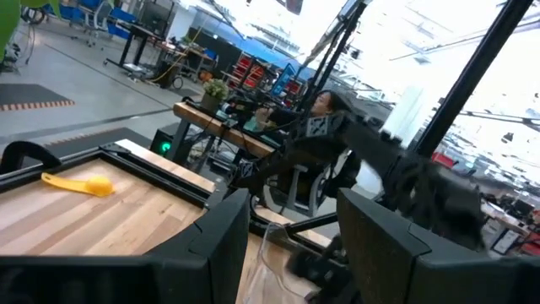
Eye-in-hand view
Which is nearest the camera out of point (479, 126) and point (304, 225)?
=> point (304, 225)
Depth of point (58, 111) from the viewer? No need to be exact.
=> 2.9 m
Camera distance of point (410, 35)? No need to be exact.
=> 4.7 m
